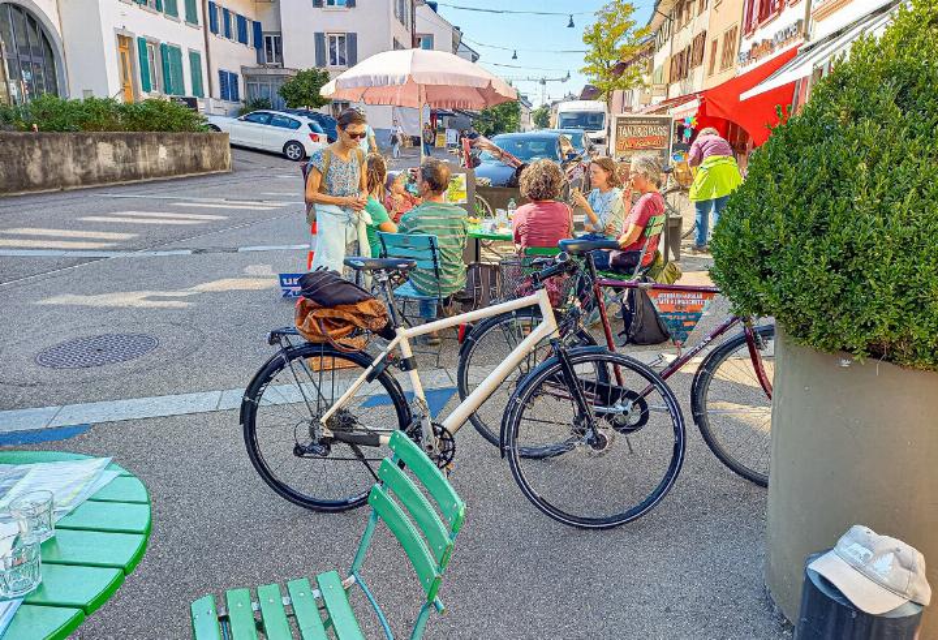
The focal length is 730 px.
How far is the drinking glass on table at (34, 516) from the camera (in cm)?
175.9
